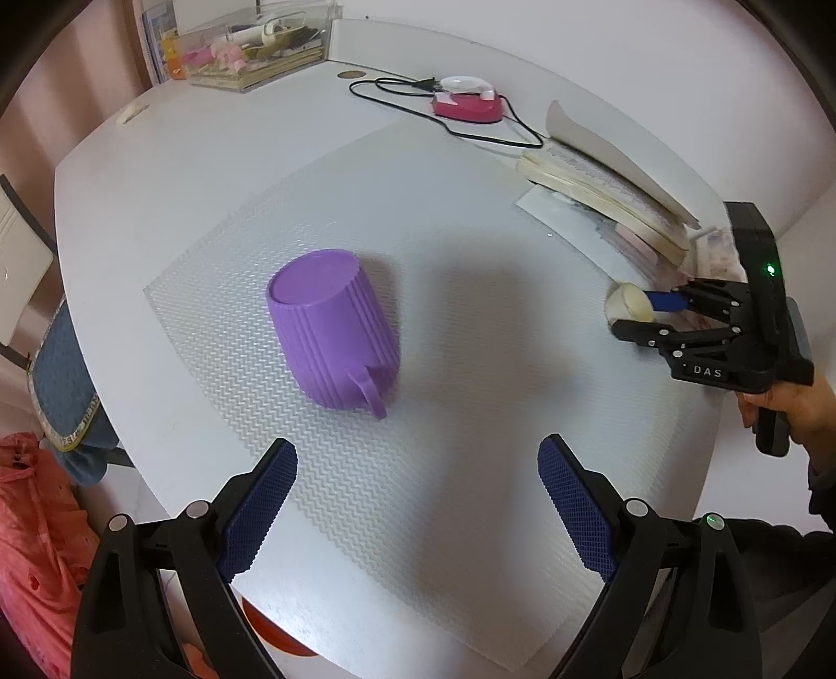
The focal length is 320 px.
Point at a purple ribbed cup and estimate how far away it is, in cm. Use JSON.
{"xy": [328, 334], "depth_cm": 15.1}
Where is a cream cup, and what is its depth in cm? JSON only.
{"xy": [627, 303], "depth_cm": 21.4}
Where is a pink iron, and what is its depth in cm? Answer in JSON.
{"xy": [467, 105], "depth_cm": 30.9}
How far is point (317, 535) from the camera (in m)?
0.161
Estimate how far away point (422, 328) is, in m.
0.213
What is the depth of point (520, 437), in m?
0.194
